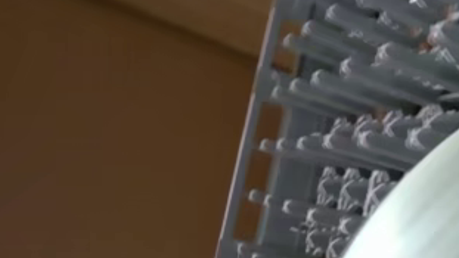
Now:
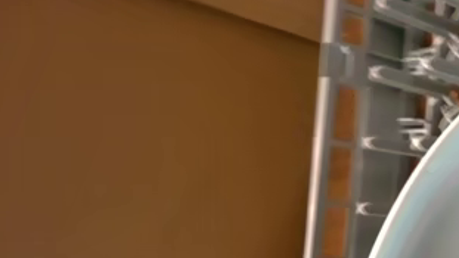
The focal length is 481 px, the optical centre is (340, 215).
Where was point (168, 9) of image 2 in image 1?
[174, 38]
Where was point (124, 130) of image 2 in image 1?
[121, 123]
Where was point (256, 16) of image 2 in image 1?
[245, 49]
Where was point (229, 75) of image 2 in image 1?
[214, 93]
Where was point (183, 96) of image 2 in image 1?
[173, 104]
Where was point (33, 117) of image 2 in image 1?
[55, 105]
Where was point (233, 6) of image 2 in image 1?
[227, 40]
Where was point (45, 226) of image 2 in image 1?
[46, 184]
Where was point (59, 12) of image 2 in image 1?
[90, 33]
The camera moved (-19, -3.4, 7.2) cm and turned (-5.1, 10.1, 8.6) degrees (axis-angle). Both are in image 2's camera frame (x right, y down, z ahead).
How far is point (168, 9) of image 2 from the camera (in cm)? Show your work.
In image 1: (174, 38)
Lens distortion: small
Corrected for the turn = (174, 38) rotated by (5.1, -10.1, -8.6) degrees = (31, 7)
Disparity in x = 31 - 168 = -137 px
Pixels from centre = 31 - 340 = -309 px
Depth = (focal length · move right - pixels from centre · move ahead) / disparity = (481 · (-19) - (-309) · 7.2) / (-137) = (-9139 - (-2224.8)) / (-137) = -6914.2 / (-137) = 50.5 cm
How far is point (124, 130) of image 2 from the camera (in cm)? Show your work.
In image 1: (121, 123)
Lens distortion: small
Corrected for the turn = (121, 123) rotated by (5.1, -10.1, -8.6) degrees = (-14, 111)
Disparity in x = -14 - 124 = -138 px
Pixels from centre = -14 - 340 = -354 px
Depth = (focal length · move right - pixels from centre · move ahead) / disparity = (481 · (-19) - (-354) · 7.2) / (-138) = (-9139 - (-2548.8)) / (-138) = -6590.2 / (-138) = 47.8 cm
